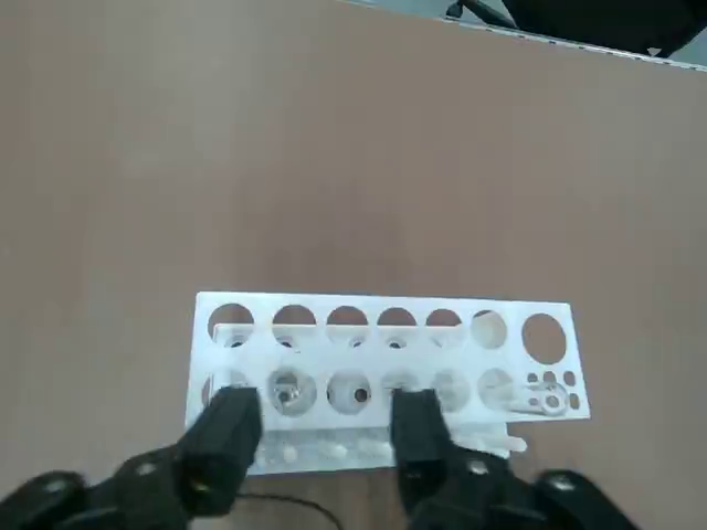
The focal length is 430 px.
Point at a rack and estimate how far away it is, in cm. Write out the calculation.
Pixel: (387, 331)
Edge pixels: (188, 382), (585, 393)
Apparent size = √((585 - 188)² + (393 - 382)²) = 397 px
Physical size ≈ 22.0 cm
Distance from the camera = focal length · physical size / apparent size = 430 · 22.0 / 397 = 23.8 cm
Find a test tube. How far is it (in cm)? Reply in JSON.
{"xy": [286, 389], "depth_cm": 21.3}
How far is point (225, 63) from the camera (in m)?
0.373
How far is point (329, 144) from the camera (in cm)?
37.2
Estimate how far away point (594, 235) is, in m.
0.408
